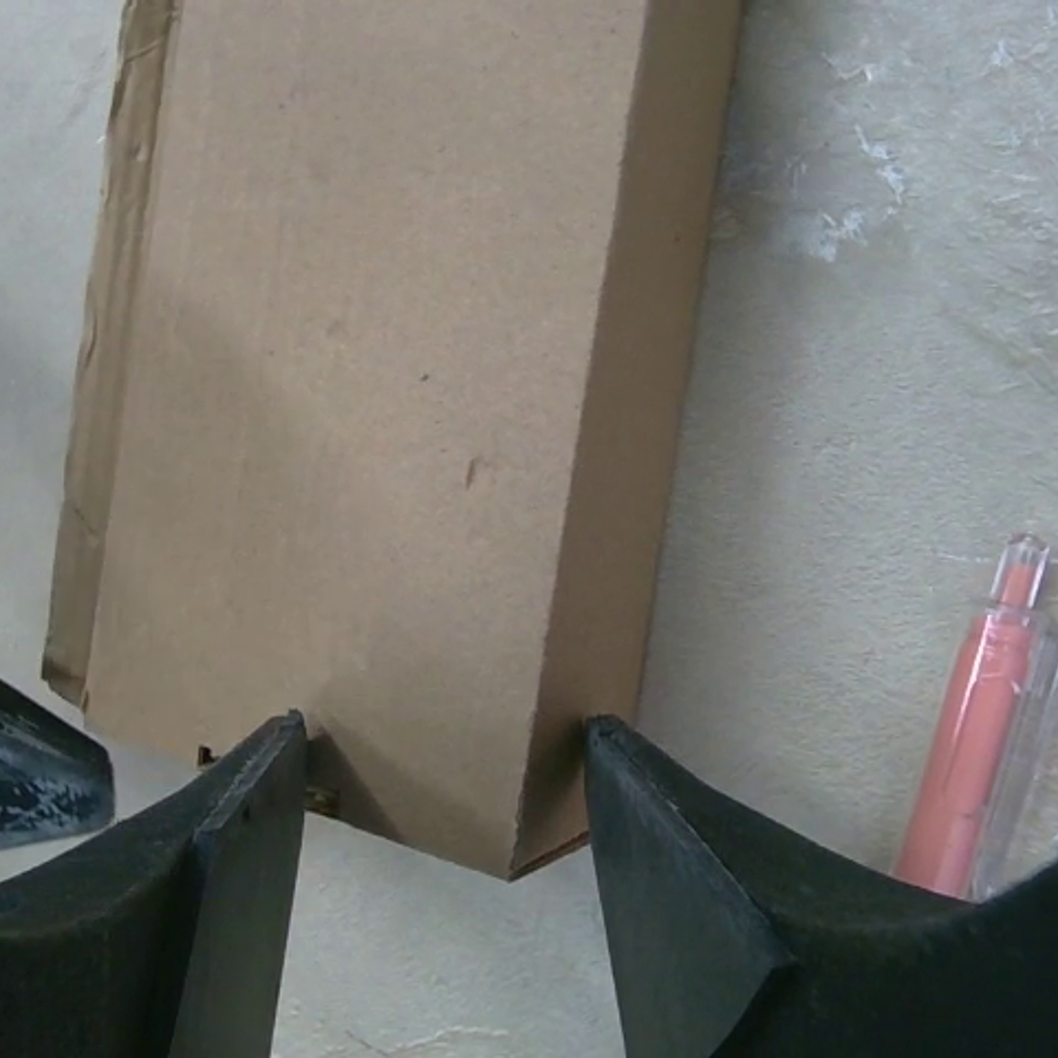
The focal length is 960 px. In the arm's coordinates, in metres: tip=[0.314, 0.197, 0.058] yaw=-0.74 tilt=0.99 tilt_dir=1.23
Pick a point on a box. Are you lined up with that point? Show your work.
Box: at (391, 331)
Spot straight below the gripper: (446, 711)
Gap right in the image ≈ -0.007 m
Gap up in the image ≈ 0.059 m
Image right, in the arm's axes = (cos(yaw), sin(yaw)) = (cos(-0.74), sin(-0.74)) = (0.738, -0.674)
Image up, in the arm's axes = (-sin(yaw), cos(yaw)) = (0.674, 0.738)
Move = gap right × image right + gap up × image up = -0.007 × (0.738, -0.674) + 0.059 × (0.674, 0.738) = (0.035, 0.048) m
Target = tip + move = (0.314, 0.197) + (0.035, 0.048) = (0.349, 0.245) m
Distance to move = √(0.035² + 0.048²) = 0.059 m
Lined up (within 0.02 m)? 0.059 ≥ 0.02, so no
